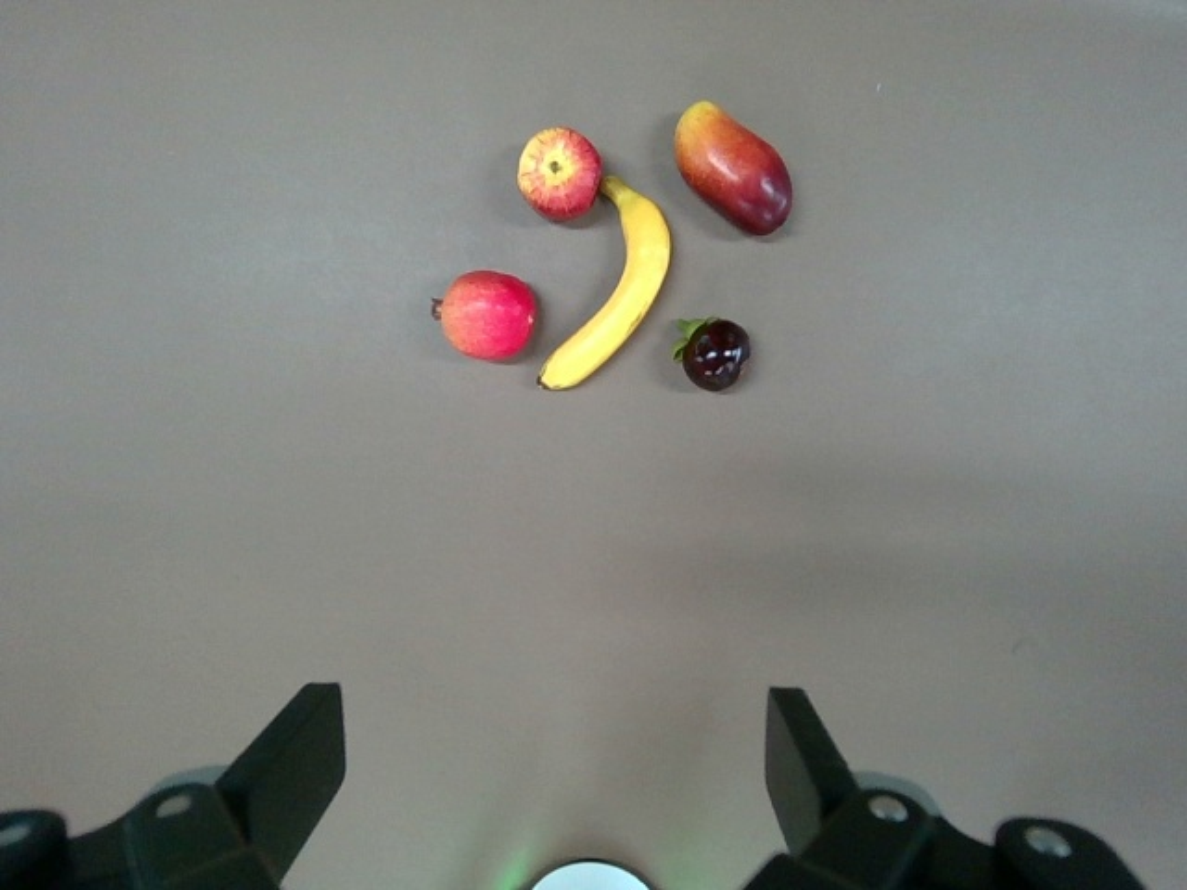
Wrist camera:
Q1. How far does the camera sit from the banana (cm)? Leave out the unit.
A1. 61.6

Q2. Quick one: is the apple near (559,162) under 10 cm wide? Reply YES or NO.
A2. YES

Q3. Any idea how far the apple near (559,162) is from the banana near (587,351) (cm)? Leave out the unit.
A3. 15.3

